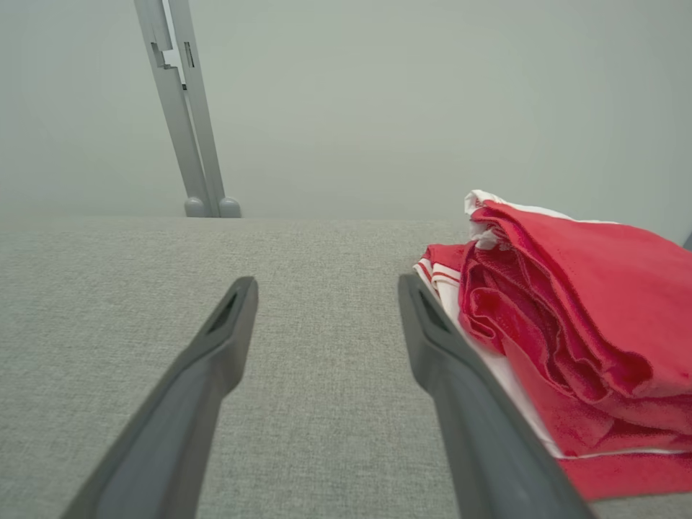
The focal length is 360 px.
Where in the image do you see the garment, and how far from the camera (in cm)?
[610,324], 15.8 cm

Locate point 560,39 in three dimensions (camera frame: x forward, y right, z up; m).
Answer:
(0.533, 0.312, 0.322)

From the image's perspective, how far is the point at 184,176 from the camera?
25.82 inches

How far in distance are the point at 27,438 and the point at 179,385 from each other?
0.178 metres

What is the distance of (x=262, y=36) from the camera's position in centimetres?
51.9

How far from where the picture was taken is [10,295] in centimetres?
24.7

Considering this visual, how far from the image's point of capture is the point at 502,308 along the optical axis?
0.222 metres

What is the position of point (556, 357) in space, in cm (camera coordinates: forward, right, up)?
(17.9, 10.1, -4.7)

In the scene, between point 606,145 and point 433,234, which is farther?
point 606,145

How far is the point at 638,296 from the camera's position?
17.6 centimetres

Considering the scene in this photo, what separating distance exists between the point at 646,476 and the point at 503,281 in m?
0.115

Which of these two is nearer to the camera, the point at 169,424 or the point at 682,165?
the point at 169,424

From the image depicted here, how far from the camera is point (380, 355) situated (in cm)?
22.5

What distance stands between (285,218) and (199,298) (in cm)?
46.5

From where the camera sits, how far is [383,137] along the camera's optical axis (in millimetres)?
616

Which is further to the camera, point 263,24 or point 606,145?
point 606,145

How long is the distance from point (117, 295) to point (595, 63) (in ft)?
2.308

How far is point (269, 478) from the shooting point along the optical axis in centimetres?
16.3
